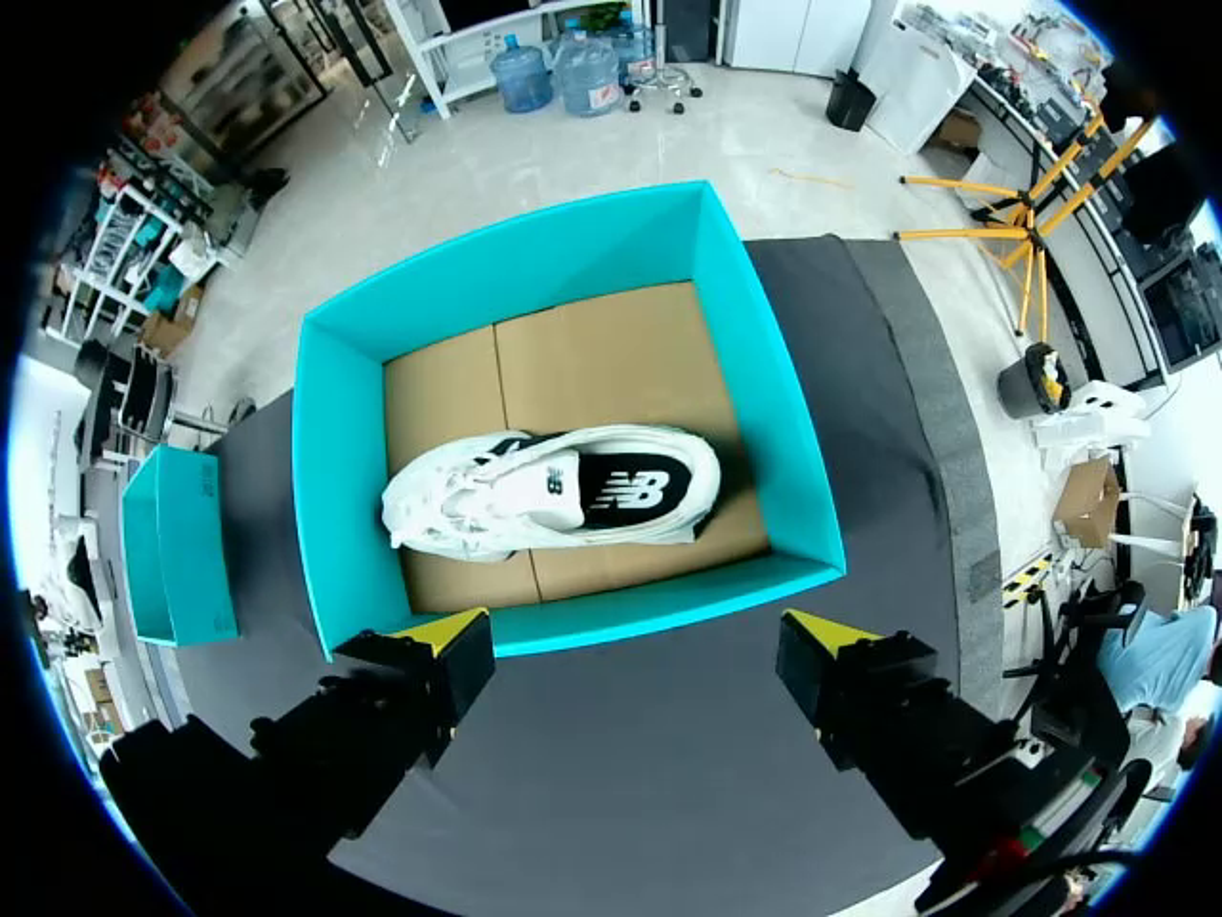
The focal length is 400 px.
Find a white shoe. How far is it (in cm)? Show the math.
Pixel: (482, 497)
Endpoints: (547, 437), (554, 547)
Apparent span = sqrt((554 - 547)**2 + (547 - 437)**2) = 110 px
Physical span ~ 7.5 cm
Depth = focal length * physical span / apparent span = 400 * 7.5 / 110 = 27.3 cm
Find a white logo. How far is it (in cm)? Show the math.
Pixel: (638, 491)
Endpoints: (602, 490), (663, 490)
Apparent span = 663 - 602 = 61 px
Physical span ~ 4.7 cm
Depth = focal length * physical span / apparent span = 400 * 4.7 / 61 = 30.8 cm
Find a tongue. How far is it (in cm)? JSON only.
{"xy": [541, 491], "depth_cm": 26.3}
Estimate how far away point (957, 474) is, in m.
0.349
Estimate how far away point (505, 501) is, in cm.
26.7
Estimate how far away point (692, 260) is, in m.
0.344
